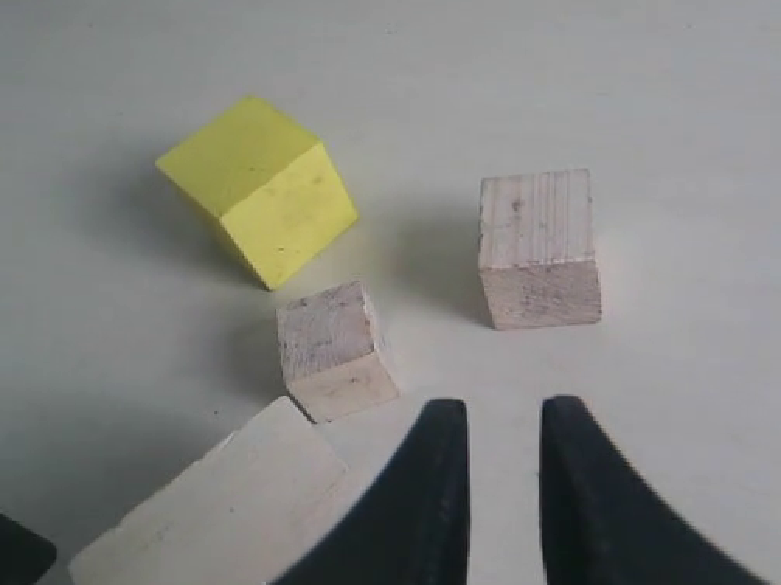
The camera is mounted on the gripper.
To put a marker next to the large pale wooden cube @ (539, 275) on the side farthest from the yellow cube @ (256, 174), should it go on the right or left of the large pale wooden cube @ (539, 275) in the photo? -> Right.
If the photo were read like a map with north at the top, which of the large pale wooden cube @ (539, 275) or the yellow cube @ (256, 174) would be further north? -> The yellow cube.
